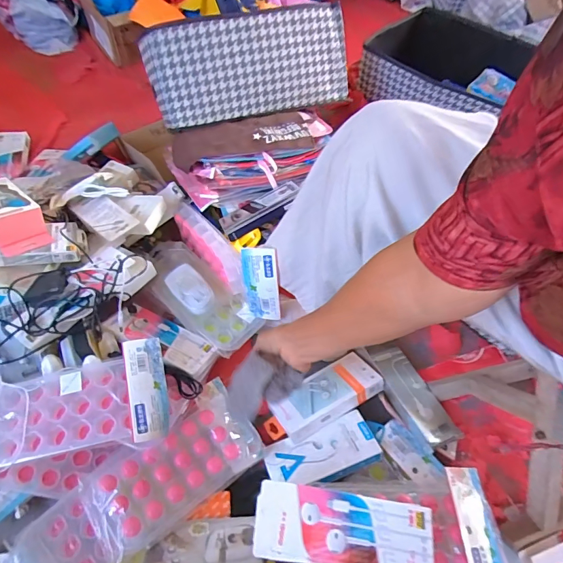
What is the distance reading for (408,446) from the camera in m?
0.608

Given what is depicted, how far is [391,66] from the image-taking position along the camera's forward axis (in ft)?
3.160

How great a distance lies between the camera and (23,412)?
527 millimetres

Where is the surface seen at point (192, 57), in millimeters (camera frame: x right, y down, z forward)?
(-173, -432, 766)

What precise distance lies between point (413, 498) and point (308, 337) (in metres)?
0.275

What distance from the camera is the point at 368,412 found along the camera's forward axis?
0.637 m

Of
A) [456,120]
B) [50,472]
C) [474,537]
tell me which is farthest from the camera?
[50,472]

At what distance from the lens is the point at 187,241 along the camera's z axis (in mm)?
774

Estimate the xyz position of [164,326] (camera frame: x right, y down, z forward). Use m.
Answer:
(-0.207, 0.080, 0.676)

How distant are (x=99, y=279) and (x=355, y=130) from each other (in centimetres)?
46.7

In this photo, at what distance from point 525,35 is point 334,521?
4.785ft

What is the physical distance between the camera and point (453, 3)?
4.475ft

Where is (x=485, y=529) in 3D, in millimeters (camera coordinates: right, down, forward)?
(267, 327, 503)

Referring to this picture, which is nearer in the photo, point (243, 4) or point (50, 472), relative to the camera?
point (50, 472)

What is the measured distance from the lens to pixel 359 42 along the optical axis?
1559 mm

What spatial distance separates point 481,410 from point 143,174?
84.3 centimetres

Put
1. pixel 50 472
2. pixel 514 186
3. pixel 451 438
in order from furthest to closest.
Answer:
pixel 451 438, pixel 50 472, pixel 514 186

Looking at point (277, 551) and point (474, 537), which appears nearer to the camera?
point (277, 551)

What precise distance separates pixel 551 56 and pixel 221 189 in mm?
595

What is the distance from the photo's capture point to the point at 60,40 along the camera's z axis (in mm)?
1236

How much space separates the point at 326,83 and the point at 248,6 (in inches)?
21.61

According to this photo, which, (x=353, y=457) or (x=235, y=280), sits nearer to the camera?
(x=353, y=457)

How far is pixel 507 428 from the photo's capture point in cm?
66.3
